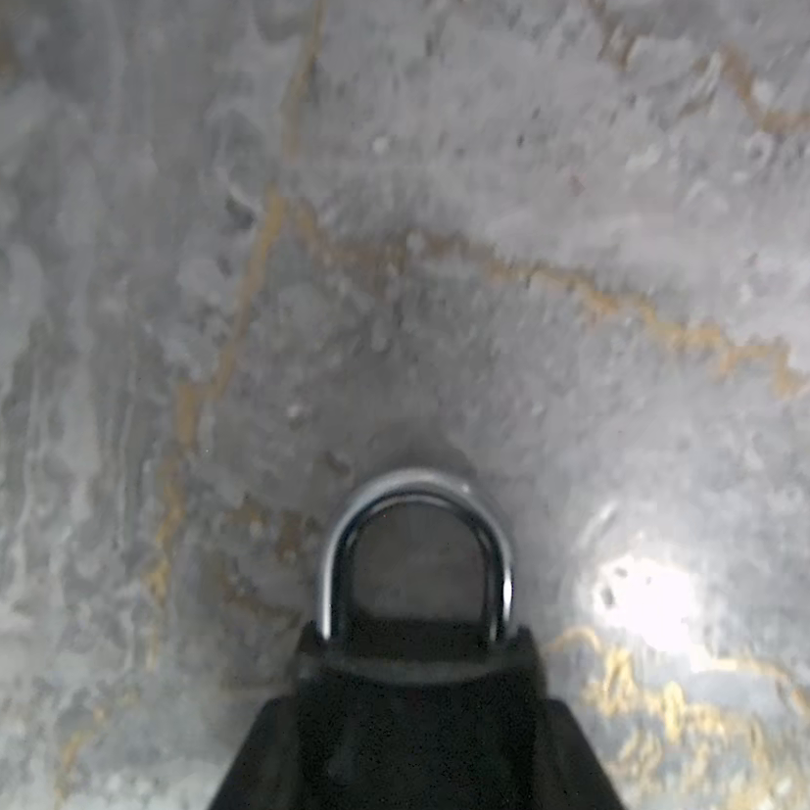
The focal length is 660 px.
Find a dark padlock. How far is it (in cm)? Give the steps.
Position in the image: (421, 695)
Opposite edges: (297, 670), (541, 670)
Size in the image = 541 − 297 = 244 px
Physical size ≈ 3.3 cm
Depth = focal length × physical size / size in the image = 660 × 3.3 / 244 = 8.9 cm
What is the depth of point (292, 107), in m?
0.082
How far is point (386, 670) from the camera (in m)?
0.086
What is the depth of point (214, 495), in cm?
9.1
